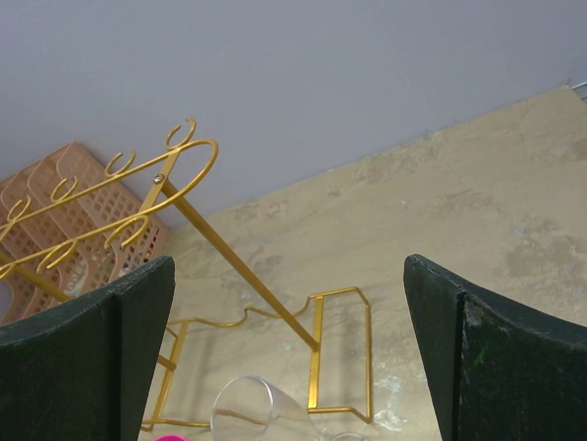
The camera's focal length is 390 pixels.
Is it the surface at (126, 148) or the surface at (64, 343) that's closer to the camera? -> the surface at (64, 343)
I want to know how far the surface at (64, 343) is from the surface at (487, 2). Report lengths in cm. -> 65.1 centimeters
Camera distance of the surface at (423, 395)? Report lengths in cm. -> 42.3 centimeters
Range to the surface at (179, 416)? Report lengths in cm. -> 55.6 centimeters
